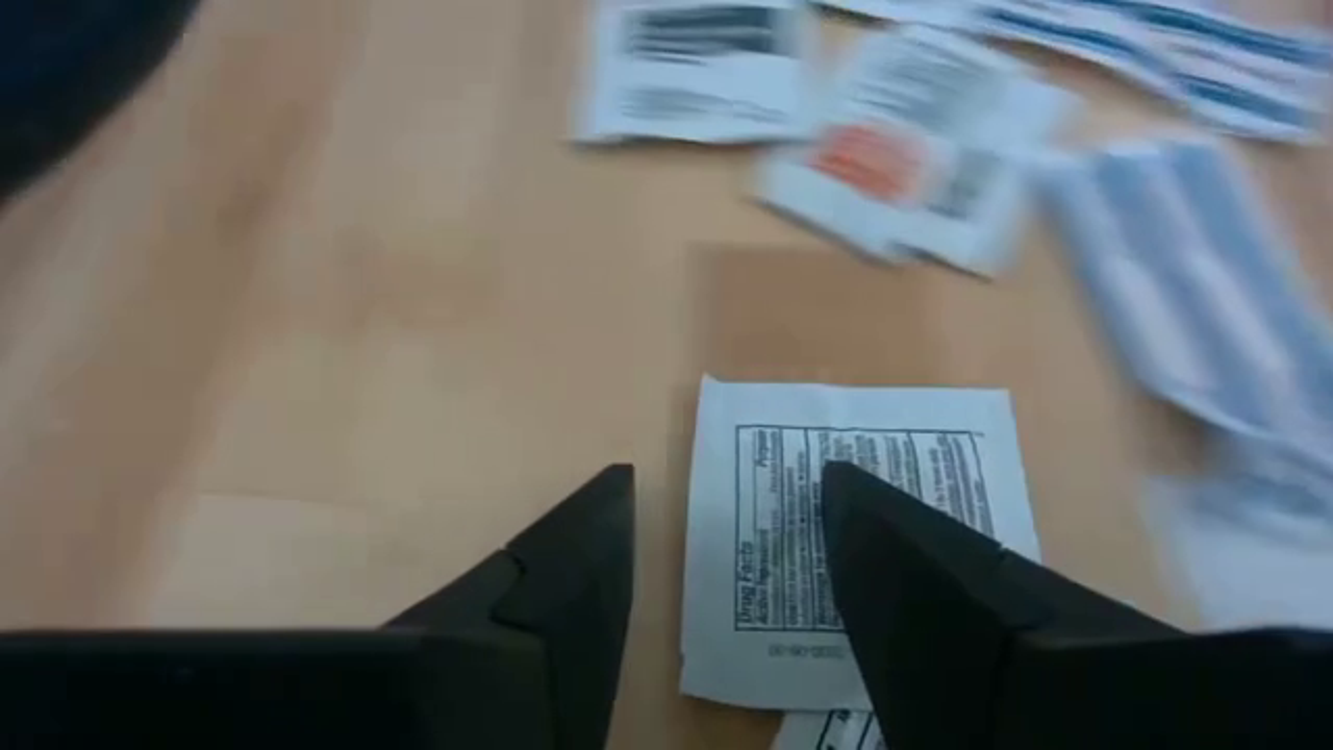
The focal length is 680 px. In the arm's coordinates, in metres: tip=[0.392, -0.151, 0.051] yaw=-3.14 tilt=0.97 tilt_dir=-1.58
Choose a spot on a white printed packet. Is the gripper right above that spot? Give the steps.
White printed packet: at (700, 61)
Where the gripper would land: (732, 503)
Gap right in the image ≈ -0.004 m
Gap up in the image ≈ 0.098 m
Image right, in the arm's axes = (cos(yaw), sin(yaw)) = (cos(-3.14), sin(-3.14)) = (-1.000, -0.002)
Image up, in the arm's axes = (-sin(yaw), cos(yaw)) = (0.002, -1.000)
Move = gap right × image right + gap up × image up = -0.004 × (-1.000, -0.002) + 0.098 × (0.002, -1.000) = (0.004, -0.098) m
Target = tip + move = (0.392, -0.151) + (0.004, -0.098) = (0.396, -0.249) m
Distance to move = √(0.004² + (-0.098)²) = 0.098 m
Lined up (within 0.02 m)? 0.098 ≥ 0.02, so no
